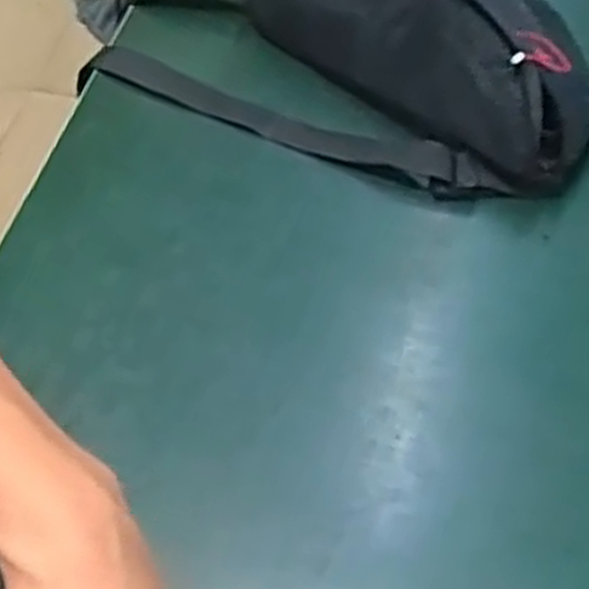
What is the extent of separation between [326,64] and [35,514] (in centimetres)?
48.0

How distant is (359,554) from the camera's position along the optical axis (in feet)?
1.515

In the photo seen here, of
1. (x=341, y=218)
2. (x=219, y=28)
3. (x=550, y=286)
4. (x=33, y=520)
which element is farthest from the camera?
(x=219, y=28)

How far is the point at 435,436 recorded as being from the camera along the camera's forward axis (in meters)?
0.497

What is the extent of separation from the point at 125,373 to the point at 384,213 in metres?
0.197

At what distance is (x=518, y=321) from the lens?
53.1cm

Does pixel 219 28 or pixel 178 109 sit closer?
pixel 178 109

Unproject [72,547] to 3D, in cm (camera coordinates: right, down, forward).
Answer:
(-6.5, 7.5, 27.3)

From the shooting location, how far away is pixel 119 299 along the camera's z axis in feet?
1.834

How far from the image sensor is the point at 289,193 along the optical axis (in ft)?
2.022

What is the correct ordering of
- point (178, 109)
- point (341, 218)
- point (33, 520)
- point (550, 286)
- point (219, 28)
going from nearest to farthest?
point (33, 520)
point (550, 286)
point (341, 218)
point (178, 109)
point (219, 28)

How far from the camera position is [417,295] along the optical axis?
0.555 m

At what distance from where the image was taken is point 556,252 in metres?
0.565

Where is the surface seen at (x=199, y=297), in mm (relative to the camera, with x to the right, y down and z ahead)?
(-57, 2, 563)

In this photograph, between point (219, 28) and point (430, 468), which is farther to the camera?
point (219, 28)

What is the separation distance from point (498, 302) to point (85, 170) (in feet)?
0.923

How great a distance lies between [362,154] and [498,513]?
0.265 m

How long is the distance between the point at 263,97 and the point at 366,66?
3.10 inches

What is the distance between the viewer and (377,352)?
529 millimetres

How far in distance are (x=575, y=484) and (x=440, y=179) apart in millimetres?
221

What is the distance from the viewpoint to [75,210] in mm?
589

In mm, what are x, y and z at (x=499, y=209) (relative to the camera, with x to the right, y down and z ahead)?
(132, -55, 594)

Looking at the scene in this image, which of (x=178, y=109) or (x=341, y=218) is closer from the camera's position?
(x=341, y=218)
